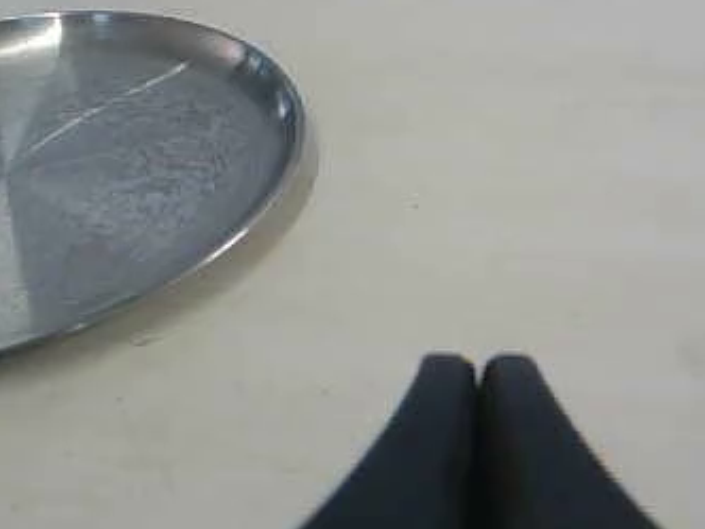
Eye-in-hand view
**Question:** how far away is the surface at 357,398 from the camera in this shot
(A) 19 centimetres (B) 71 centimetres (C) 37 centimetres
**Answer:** (C) 37 centimetres

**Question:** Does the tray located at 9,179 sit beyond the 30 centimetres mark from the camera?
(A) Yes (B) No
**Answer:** (A) Yes

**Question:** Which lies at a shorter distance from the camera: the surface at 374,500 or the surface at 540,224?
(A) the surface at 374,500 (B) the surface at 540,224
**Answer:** (A) the surface at 374,500

